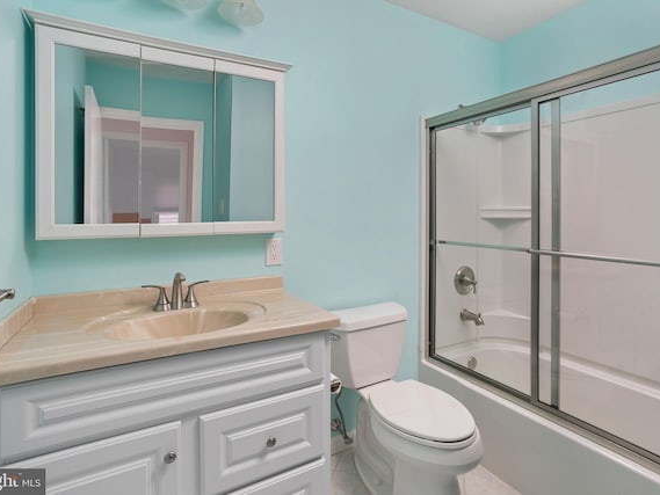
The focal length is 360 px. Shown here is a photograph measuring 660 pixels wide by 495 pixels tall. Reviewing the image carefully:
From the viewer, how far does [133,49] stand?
1.34 meters

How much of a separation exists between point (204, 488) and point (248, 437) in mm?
173

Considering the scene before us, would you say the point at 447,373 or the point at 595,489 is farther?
the point at 447,373

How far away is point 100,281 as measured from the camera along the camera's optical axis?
1.39 m

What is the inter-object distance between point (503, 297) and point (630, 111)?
1.09 m

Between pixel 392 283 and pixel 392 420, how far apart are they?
32.2 inches

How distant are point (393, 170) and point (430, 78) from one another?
0.63m

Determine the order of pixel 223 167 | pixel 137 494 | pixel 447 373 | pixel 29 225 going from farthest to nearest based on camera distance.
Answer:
1. pixel 447 373
2. pixel 223 167
3. pixel 29 225
4. pixel 137 494

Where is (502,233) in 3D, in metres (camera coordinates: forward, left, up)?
(2.09, -1.00, 0.08)

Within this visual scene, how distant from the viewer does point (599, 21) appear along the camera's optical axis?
1.93 metres

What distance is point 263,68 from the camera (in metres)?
1.56

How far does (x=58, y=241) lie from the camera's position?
4.35 ft

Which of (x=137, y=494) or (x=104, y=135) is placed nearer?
(x=137, y=494)

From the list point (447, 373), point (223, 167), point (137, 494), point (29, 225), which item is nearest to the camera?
point (137, 494)

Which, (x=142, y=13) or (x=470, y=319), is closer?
(x=142, y=13)

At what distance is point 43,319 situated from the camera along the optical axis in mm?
1234

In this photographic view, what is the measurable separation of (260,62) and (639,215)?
1.87 meters

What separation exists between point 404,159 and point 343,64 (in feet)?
1.94

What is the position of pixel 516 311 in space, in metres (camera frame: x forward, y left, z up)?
(2.00, -1.04, -0.35)

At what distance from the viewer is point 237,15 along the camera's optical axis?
1.51 m

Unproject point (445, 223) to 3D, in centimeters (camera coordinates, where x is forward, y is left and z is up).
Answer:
(215, -69, 14)

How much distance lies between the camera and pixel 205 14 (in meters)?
1.54

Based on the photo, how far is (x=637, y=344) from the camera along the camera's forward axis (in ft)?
5.65
